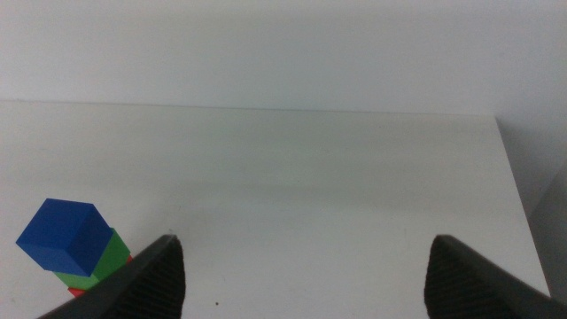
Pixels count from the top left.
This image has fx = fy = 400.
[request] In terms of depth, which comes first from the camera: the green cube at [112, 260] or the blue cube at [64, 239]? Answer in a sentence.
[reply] The blue cube is closer to the camera.
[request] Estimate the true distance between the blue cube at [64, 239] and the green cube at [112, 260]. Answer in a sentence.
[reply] It's about 70 millimetres.
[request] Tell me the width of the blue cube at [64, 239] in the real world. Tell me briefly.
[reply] Maybe 69 millimetres.
